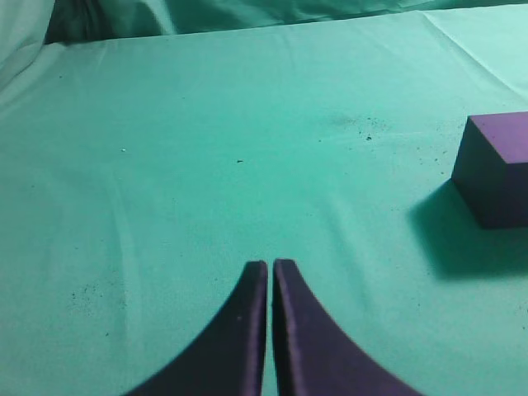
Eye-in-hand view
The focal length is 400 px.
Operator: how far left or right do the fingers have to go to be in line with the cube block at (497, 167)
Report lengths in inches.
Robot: Just about 6.0 in right.
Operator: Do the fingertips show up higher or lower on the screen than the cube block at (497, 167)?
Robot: The fingertips are lower in the frame.
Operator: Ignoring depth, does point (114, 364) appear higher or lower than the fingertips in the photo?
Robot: In the photo, point (114, 364) appears lower than the fingertips.
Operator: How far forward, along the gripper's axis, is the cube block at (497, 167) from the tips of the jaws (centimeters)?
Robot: Approximately 16.1 cm.
